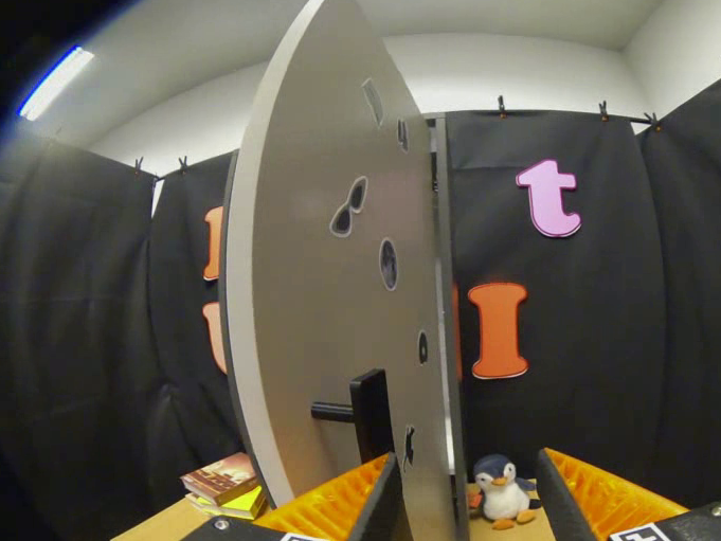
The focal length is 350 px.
The straight-line distance between the small plush penguin at (504,490) and pixel (475,438) is 22.6 centimeters.
The straight-line distance between pixel (187,303) and pixel (650,141) is 154.5 centimeters.
The straight-line distance between pixel (624,347) and pixel (569,138) is 65.3 centimeters.
The straight-line distance between pixel (696,169) and pixel (544,127) is 42.9 centimeters.
